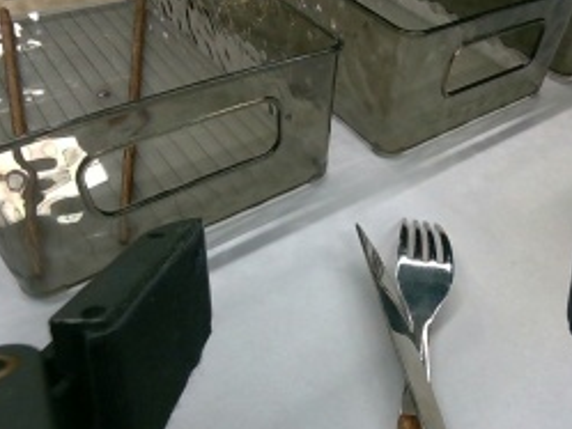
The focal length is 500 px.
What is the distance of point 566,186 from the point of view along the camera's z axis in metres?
0.267

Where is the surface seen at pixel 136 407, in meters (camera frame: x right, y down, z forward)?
(-0.020, 0.027, 0.072)

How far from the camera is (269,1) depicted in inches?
9.93

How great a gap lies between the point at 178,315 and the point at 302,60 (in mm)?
147

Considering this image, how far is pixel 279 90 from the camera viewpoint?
0.210 metres

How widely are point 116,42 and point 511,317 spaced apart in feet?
1.025

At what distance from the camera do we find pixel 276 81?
8.11 inches

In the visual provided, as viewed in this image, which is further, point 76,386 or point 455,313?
point 455,313

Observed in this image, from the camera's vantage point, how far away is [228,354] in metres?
0.198

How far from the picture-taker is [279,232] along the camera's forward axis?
0.242m

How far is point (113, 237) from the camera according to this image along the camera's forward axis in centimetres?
21.2

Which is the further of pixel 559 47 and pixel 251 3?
pixel 559 47

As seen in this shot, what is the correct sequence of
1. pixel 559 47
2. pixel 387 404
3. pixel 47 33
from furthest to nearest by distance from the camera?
1. pixel 47 33
2. pixel 559 47
3. pixel 387 404

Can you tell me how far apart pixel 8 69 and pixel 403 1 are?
11.92 inches

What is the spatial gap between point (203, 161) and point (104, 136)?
9.4 cm

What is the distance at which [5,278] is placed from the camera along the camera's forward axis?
224 millimetres

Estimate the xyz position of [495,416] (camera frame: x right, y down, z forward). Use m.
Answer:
(0.078, 0.076, 0.178)

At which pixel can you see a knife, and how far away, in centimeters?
(396,308), 19.8 centimeters

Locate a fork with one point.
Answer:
(423, 269)
